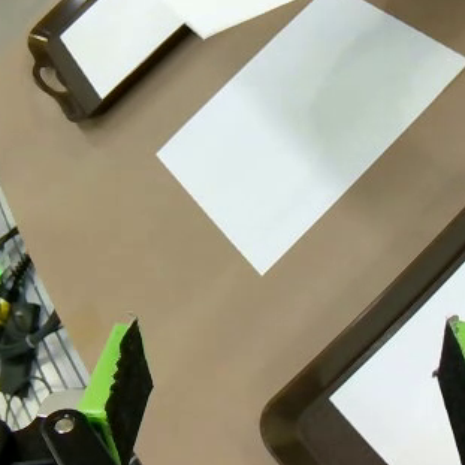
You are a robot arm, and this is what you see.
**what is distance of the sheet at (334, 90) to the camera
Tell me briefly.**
Depth: 56.2 cm.

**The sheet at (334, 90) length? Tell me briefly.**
Roughly 29.3 cm.

